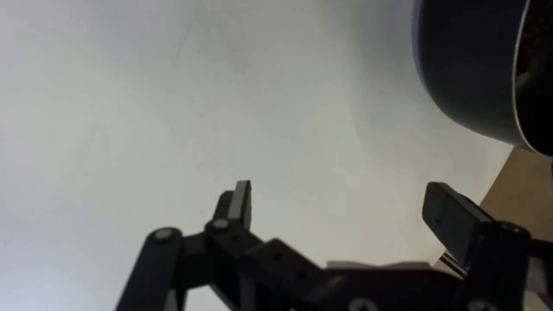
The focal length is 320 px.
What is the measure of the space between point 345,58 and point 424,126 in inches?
5.68

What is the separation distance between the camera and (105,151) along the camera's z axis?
0.775 feet

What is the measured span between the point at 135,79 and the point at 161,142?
2.03 inches

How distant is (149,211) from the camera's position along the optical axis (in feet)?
0.881

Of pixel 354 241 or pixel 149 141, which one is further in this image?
pixel 354 241

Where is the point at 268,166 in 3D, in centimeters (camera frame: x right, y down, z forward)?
(-0.9, 1.0, 30.1)

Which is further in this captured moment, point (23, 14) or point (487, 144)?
point (487, 144)

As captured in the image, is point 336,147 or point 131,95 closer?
point 131,95

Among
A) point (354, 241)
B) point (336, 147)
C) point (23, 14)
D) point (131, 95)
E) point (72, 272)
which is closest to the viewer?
point (23, 14)

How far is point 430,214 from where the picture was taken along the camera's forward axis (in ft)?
0.509

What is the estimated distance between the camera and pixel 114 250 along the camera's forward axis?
0.268m

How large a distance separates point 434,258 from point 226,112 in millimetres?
410

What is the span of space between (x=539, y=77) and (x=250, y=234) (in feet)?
1.328

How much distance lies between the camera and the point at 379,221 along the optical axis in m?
0.400

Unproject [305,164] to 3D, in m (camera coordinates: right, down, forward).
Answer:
(0.028, 0.008, 0.318)

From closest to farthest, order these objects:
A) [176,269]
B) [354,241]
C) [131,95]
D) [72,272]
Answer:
[176,269], [131,95], [72,272], [354,241]

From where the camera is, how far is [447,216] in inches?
5.57

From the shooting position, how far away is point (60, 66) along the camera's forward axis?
0.205 m

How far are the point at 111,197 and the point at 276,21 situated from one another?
191mm

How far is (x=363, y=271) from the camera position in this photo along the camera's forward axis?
0.313 ft

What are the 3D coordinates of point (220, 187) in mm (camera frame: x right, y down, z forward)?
(-51, 29, 288)

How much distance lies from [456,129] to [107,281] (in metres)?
0.412

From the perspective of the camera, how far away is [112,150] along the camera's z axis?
238mm
